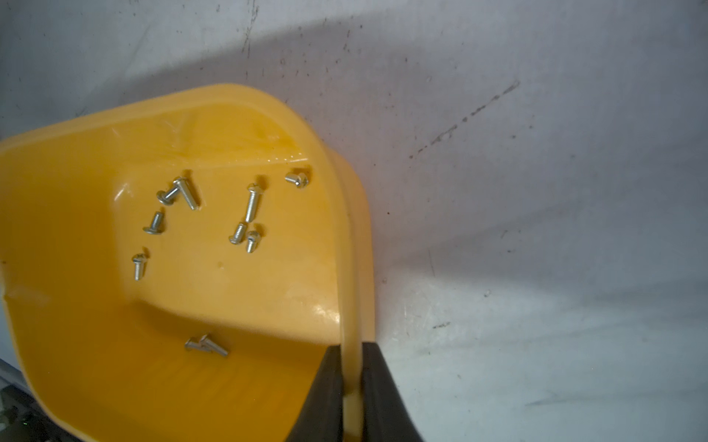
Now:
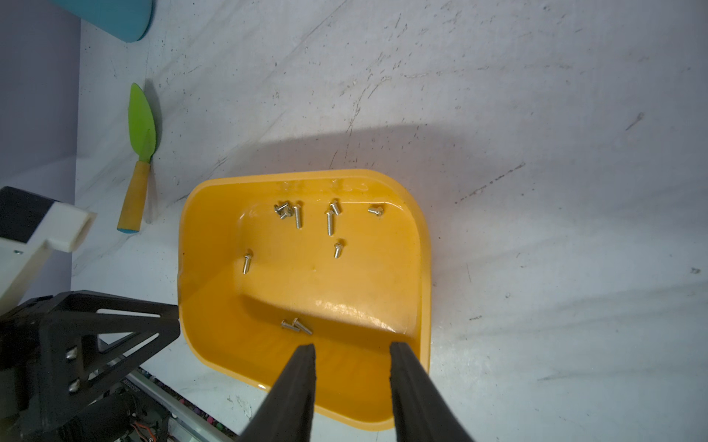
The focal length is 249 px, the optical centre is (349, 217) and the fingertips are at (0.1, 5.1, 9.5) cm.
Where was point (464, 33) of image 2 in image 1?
out of view
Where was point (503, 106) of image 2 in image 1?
out of view
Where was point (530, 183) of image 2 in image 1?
[526, 117]
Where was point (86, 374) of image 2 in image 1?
out of view
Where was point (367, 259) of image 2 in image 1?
[291, 249]
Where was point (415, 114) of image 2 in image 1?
[342, 9]
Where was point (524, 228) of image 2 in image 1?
[515, 191]
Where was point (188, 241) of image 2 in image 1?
[8, 241]
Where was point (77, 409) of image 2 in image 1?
out of view
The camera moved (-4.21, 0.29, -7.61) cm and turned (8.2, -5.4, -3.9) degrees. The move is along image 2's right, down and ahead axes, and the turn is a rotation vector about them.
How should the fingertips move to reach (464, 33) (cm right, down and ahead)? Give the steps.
In image 1: out of view, so can't triangulate
Depth ≈ 20.2 cm
Right of the camera ≈ 9.4 cm
Down from the camera ≈ -14.0 cm
Offset = (right, down, depth) - fingertips = (9.4, -14.0, 20.2) - (0.1, 5.1, 9.5) = (9.3, -19.1, 10.7) cm
Between the fingers? no
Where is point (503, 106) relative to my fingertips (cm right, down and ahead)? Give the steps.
In image 1: out of view, so can't triangulate
Depth ≈ 19.0 cm
Right of the camera ≈ 11.8 cm
Down from the camera ≈ -7.9 cm
Offset = (right, down, depth) - fingertips = (11.8, -7.9, 19.0) - (0.1, 5.1, 9.5) = (11.7, -13.0, 9.5) cm
Between the fingers? no
